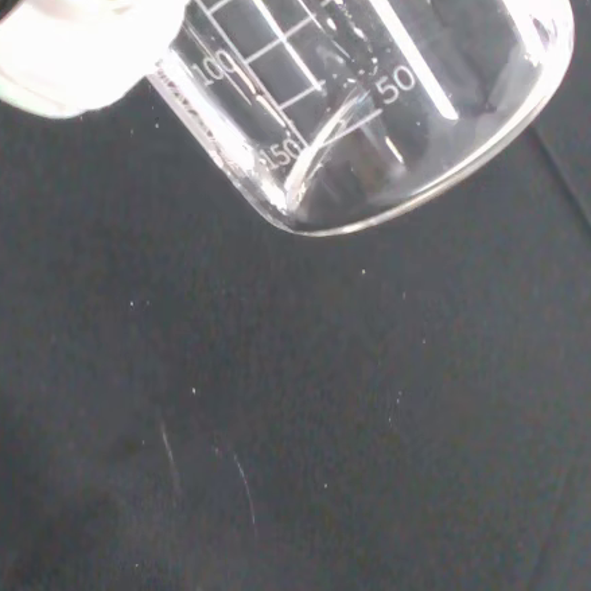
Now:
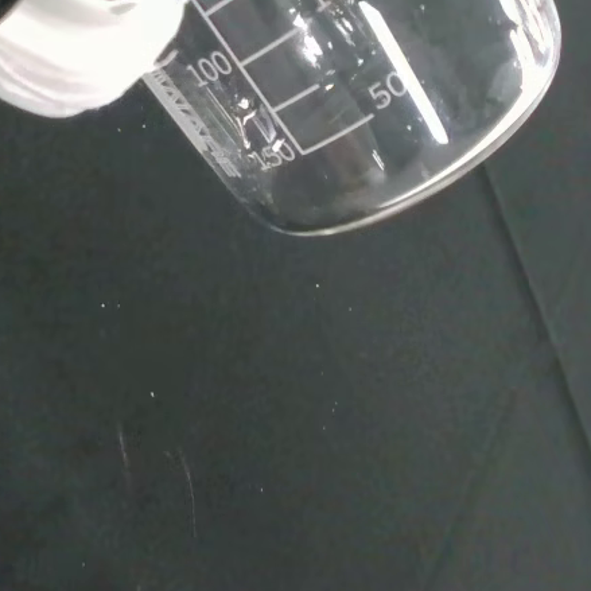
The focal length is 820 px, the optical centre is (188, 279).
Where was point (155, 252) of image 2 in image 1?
[183, 249]
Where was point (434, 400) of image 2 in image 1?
[513, 386]
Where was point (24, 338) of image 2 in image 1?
[53, 341]
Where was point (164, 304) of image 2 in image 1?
[198, 301]
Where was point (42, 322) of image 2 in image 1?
[70, 324]
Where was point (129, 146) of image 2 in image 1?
[145, 147]
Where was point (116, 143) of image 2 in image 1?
[131, 145]
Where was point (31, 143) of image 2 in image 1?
[43, 151]
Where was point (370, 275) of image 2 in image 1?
[423, 259]
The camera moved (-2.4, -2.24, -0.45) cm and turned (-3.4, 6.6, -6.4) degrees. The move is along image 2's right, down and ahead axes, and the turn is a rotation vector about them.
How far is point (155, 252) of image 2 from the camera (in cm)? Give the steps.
Same point in image 1: (183, 249)
Lens distortion: small
Corrected for the turn = (183, 249) rotated by (3.4, -6.6, 6.4) degrees = (94, 194)
Disparity in x = 94 - 155 = -61 px
Pixels from centre = 94 - 188 = -94 px
Depth = (focal length * move right - pixels from centre * move ahead) / disparity = (820 * (-2.4) - (-94) * (-0.45)) / (-61) = (-1968 - 42.3) / (-61) = -2010.3 / (-61) = 33.0 cm
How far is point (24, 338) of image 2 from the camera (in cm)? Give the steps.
Same point in image 1: (53, 341)
Lens distortion: small
Corrected for the turn = (53, 341) rotated by (3.4, -6.6, 6.4) degrees = (-49, 272)
Disparity in x = -49 - 24 = -73 px
Pixels from centre = -49 - 188 = -237 px
Depth = (focal length * move right - pixels from centre * move ahead) / disparity = (820 * (-2.4) - (-237) * (-0.45)) / (-73) = (-1968 - 106.65) / (-73) = -2074.65 / (-73) = 28.4 cm
